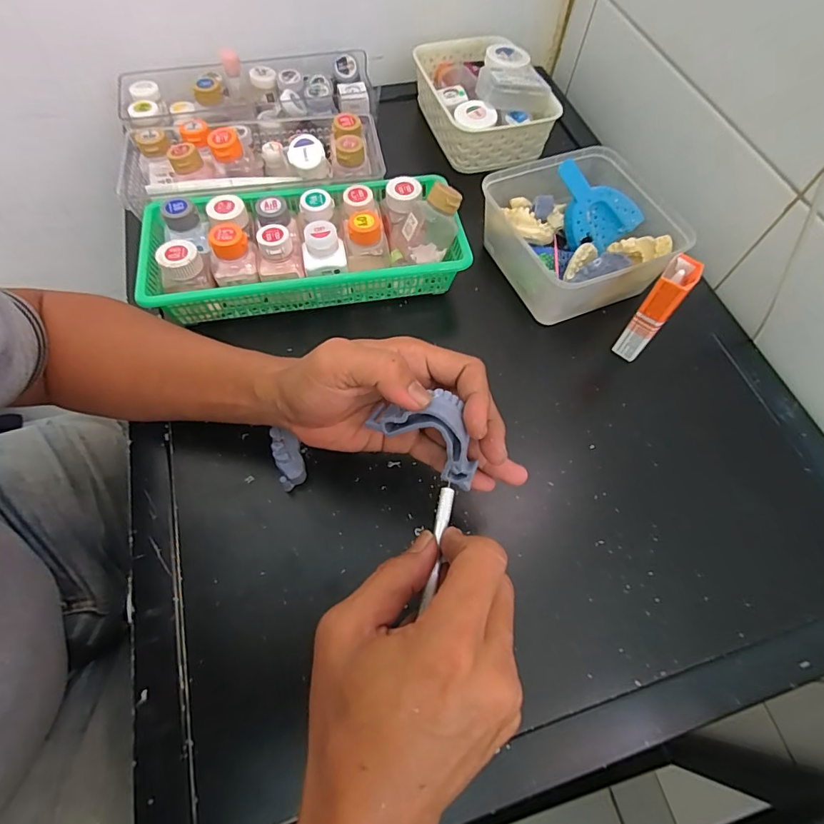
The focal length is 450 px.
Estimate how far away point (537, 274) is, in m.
0.43
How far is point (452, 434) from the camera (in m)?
0.28
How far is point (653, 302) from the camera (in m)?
0.40
